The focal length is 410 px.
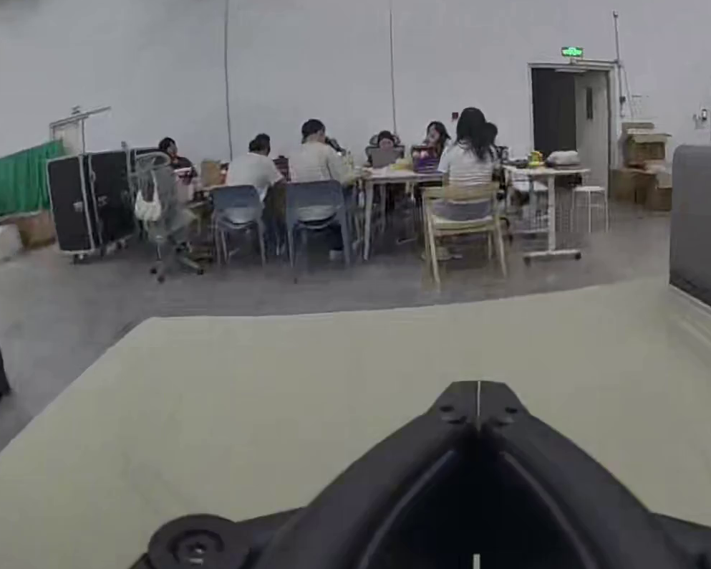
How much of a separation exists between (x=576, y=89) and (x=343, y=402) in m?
7.117

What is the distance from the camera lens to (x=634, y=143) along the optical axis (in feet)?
15.471

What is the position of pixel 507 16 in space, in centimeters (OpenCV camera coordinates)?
(205.5, -398.3, 482.8)

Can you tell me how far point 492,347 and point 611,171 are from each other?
19.683 feet

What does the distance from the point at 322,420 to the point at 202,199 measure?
373.4cm

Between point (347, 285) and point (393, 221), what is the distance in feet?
5.904

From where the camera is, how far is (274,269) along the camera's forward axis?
3.786 m

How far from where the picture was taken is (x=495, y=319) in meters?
1.201

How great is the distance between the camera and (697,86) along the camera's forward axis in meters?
4.670

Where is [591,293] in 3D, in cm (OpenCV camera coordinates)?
(80.1, 5.3, 124.1)

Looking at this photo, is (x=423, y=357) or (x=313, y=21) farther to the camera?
(x=313, y=21)

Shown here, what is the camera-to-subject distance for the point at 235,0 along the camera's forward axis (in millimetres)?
5230

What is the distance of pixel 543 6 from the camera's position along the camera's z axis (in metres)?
4.683

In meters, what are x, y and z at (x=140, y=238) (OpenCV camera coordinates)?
(-3.351, -0.552, 5.877)

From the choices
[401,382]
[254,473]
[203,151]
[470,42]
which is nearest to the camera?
[254,473]

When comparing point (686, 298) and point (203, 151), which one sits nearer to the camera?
point (686, 298)

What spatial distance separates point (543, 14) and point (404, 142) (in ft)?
9.791

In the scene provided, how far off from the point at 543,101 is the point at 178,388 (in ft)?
22.963

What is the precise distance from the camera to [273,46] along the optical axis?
5.418m

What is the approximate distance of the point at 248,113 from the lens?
5.811 metres

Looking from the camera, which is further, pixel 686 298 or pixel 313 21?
pixel 313 21

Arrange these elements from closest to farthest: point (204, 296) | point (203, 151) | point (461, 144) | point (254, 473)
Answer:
point (254, 473) < point (461, 144) < point (204, 296) < point (203, 151)

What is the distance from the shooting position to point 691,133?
16.376ft
